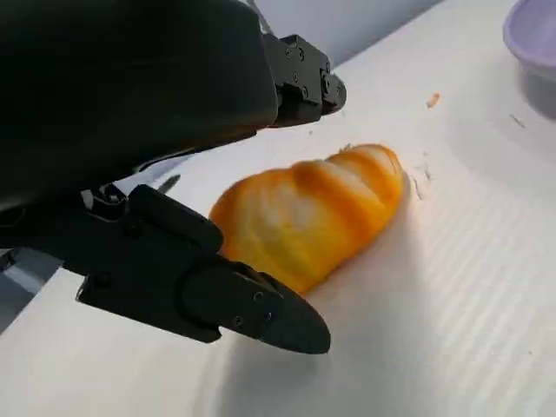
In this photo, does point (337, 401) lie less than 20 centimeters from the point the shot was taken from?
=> Yes
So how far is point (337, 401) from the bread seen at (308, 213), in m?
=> 0.069 meters
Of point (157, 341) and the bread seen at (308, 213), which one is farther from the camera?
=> Point (157, 341)
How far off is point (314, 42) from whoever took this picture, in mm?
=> 421 millimeters
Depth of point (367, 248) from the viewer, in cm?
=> 14.7 centimeters
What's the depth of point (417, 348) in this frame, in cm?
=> 10.1 centimeters
